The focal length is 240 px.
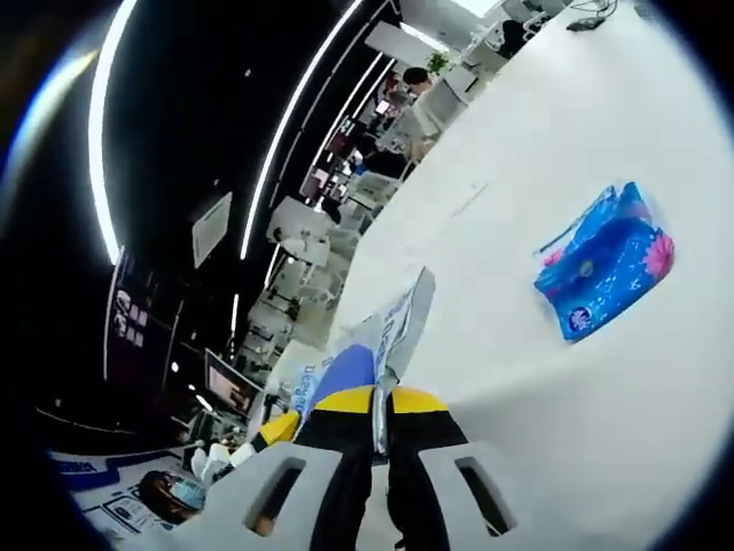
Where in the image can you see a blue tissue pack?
[603, 276]

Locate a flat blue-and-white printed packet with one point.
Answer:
[384,332]

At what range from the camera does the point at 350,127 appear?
9.436ft

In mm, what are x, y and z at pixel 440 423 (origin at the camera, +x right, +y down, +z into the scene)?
(23, 51, 73)

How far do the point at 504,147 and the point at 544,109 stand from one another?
0.420ft

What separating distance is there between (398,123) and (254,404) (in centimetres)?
316.7

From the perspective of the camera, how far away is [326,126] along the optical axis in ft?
15.365

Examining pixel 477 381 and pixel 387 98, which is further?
pixel 387 98

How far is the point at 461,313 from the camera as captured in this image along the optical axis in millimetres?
311

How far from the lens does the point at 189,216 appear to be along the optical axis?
92.79 inches

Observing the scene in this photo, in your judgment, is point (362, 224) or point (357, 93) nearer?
point (362, 224)

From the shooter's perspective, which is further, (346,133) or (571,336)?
(346,133)

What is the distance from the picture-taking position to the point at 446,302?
35.6 centimetres

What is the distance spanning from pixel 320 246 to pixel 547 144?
328.5 centimetres

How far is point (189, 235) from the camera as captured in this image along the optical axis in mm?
2528

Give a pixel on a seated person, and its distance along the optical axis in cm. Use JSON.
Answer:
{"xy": [414, 83], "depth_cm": 147.1}

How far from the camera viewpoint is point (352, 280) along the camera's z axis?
3.274 feet

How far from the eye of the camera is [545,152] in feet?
0.875

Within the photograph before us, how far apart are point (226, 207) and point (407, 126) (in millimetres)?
2770

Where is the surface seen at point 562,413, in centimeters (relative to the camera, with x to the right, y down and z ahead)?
(14.5, 10.5, 12.6)

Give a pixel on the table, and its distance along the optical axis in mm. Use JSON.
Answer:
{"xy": [517, 172], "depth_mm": 317}
